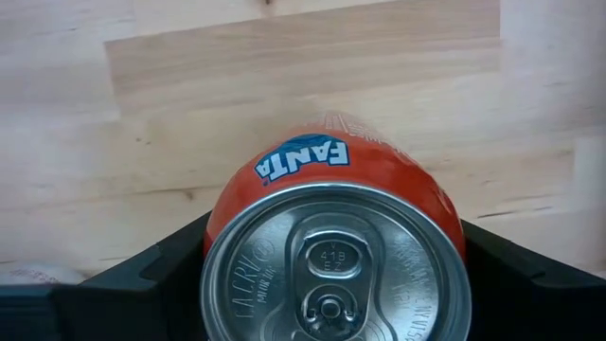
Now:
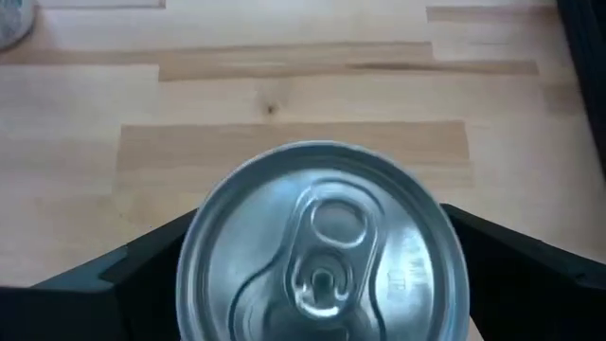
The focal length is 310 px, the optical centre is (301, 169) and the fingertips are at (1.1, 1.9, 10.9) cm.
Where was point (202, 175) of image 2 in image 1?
[211, 89]
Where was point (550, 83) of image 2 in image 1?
out of view
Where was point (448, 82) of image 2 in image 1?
out of view
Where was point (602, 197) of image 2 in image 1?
out of view
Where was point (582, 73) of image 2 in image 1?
out of view
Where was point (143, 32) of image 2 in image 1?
out of view
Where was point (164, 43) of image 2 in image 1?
out of view
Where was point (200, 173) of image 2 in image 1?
[208, 87]
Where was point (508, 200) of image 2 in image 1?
[531, 80]
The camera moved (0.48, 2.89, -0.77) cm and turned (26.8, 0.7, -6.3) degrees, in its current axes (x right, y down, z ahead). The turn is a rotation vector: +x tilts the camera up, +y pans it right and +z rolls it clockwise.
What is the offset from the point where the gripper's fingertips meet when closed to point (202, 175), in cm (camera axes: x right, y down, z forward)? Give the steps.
In image 1: (211, 89)
Lens distortion: small
Corrected for the turn = (211, 89) rotated by (-26.8, -0.7, 6.3) degrees = (209, 227)
Shift in y = 227 - 175 = 52 px
Pixels from centre = 227 - 169 = 58 px
Depth = (focal length · move down - pixels from centre · move ahead) / shift = (310 · 2.89 - 58 · (-0.77)) / 52 = (895.9 - (-44.66)) / 52 = 940.56 / 52 = 18.1 cm
Right of the camera = (x - centre x) · depth / focal length = (202 - 301) · 18.1 / 310 = -5.8 cm
Down from the camera = (y - centre y) · depth / focal length = (175 - 169) · 18.1 / 310 = 0.4 cm
From the fingertips = (right, down, depth) - fingertips = (-5.8, 0.4, 18.1) - (1.1, 1.9, 10.9) = (-6.9, -1.5, 7.2) cm
Between the fingers? no
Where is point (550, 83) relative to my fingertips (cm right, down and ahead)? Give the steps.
In image 1: out of view, so can't triangulate
Depth by eye ≈ 20.5 cm
Right of the camera ≈ 16.7 cm
Down from the camera ≈ -5.8 cm
From the fingertips = (right, down, depth) - fingertips = (16.7, -5.8, 20.5) - (1.1, 1.9, 10.9) = (15.6, -7.7, 9.6) cm
Between the fingers? no
